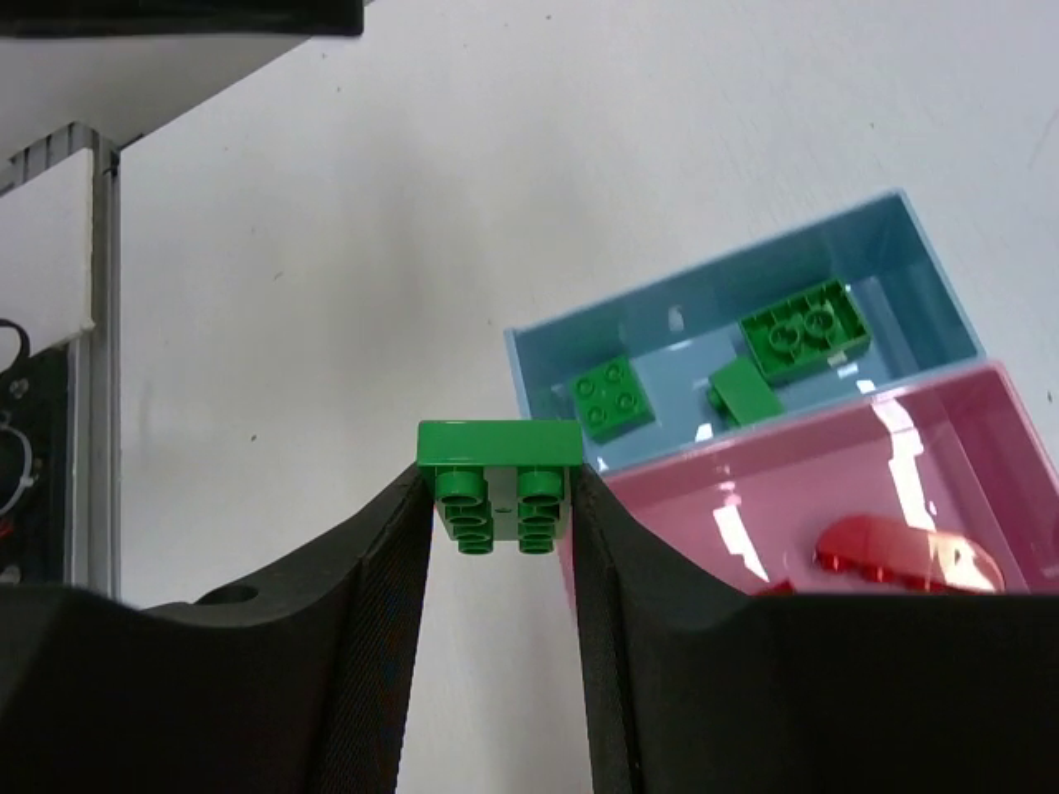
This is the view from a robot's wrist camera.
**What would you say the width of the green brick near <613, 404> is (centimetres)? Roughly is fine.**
3

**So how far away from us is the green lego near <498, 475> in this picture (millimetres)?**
127

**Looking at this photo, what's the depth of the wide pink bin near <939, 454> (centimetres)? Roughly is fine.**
27

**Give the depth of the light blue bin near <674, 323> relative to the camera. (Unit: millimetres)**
309

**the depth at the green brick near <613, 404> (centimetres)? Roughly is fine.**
32

